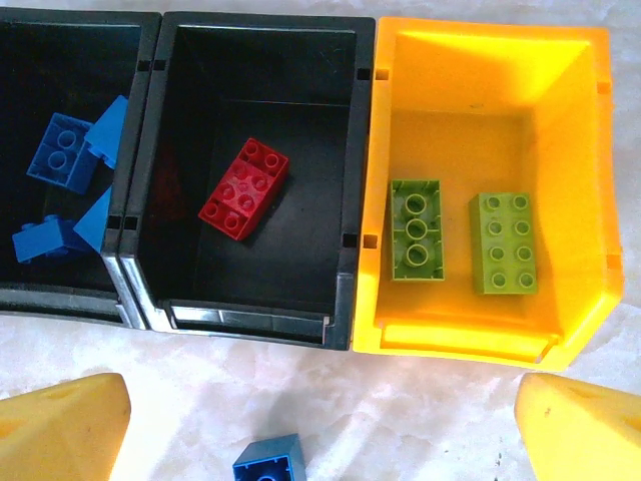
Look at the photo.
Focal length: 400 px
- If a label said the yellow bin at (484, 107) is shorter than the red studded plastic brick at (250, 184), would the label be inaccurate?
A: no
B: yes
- B
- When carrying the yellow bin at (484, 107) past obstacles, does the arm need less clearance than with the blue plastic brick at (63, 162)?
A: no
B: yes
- A
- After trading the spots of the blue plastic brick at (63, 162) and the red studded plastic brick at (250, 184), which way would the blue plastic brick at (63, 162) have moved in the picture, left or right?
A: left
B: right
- B
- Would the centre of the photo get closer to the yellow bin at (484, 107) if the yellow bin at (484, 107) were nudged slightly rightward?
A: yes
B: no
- B
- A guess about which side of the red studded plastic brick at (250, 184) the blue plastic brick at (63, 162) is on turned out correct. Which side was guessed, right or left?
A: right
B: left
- B
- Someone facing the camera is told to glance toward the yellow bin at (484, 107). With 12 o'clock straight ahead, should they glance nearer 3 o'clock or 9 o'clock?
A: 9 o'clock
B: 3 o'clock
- A
